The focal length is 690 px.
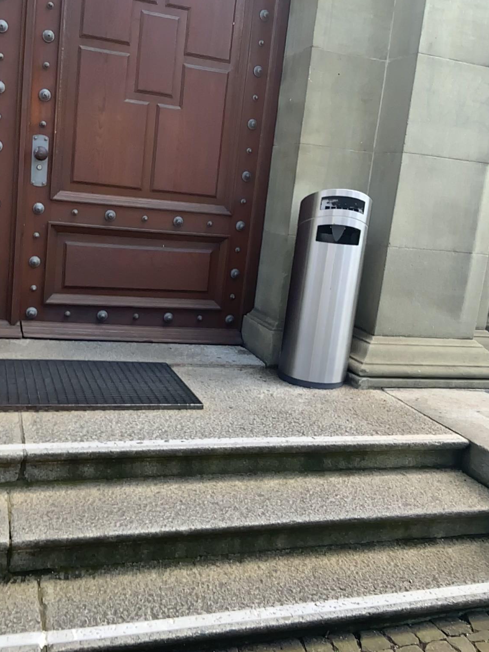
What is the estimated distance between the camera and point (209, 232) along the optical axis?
422 centimetres

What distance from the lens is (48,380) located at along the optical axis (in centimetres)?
315

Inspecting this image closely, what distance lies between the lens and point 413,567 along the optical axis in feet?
8.51

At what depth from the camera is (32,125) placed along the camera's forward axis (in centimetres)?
370

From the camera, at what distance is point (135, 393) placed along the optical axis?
3.15 meters

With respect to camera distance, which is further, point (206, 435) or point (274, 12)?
point (274, 12)

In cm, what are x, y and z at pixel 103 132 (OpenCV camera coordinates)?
(-80, -110, 387)

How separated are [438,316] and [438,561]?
5.76 feet

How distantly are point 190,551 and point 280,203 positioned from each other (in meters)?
2.19

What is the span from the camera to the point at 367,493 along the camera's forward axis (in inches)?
111

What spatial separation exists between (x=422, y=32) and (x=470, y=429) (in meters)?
2.10

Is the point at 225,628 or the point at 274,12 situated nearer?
the point at 225,628

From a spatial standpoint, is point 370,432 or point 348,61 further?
point 348,61

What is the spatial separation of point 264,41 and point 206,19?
0.37 meters

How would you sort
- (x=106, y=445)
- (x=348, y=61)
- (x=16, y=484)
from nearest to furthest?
(x=16, y=484)
(x=106, y=445)
(x=348, y=61)

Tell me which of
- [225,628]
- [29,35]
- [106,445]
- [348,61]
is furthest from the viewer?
[348,61]

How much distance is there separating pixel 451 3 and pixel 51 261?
2.61m

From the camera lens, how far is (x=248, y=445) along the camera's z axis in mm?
2811

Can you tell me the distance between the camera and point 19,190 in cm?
373

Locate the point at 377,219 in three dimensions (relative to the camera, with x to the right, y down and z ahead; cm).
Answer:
(74, -60, 385)

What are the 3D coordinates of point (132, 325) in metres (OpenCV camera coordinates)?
(-0.68, 0.00, 4.13)

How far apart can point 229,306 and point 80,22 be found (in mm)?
1868

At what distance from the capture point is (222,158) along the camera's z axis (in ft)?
13.6
